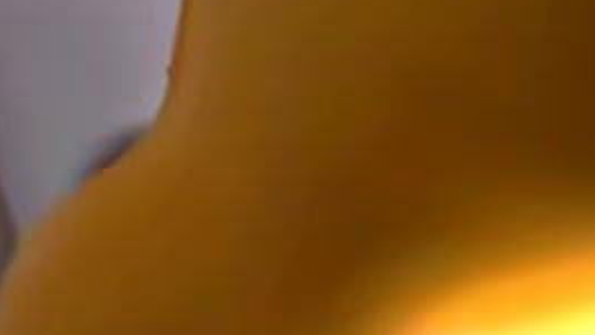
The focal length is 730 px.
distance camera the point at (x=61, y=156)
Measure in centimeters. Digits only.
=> 27.5
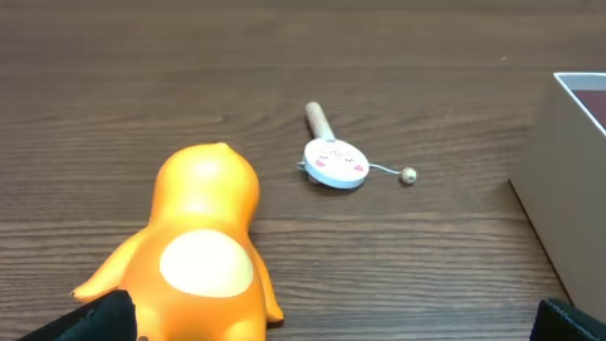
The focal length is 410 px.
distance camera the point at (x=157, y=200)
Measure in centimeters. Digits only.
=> 22.3
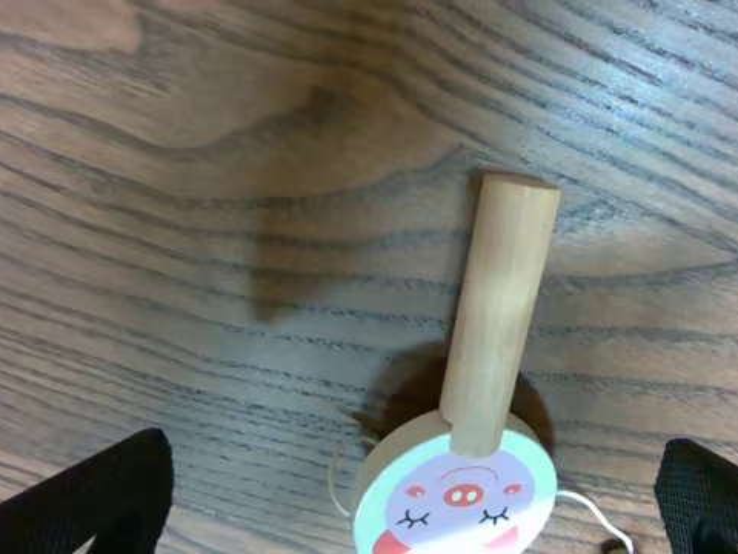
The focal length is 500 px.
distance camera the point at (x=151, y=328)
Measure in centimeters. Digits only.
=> 13.4
